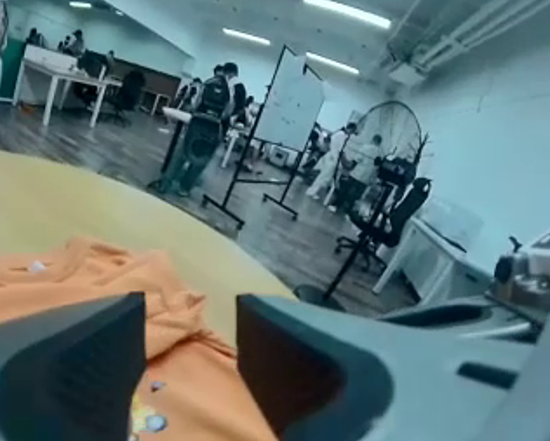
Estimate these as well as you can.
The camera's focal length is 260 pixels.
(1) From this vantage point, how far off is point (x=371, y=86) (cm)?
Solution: 529.4 centimeters
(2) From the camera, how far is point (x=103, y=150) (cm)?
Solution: 256.0 centimeters
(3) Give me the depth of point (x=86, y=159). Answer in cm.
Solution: 214.7 centimeters
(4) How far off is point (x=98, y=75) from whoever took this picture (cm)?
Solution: 324.6 centimeters
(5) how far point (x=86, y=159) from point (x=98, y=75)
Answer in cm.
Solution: 233.8 centimeters
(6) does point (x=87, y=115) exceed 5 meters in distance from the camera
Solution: no
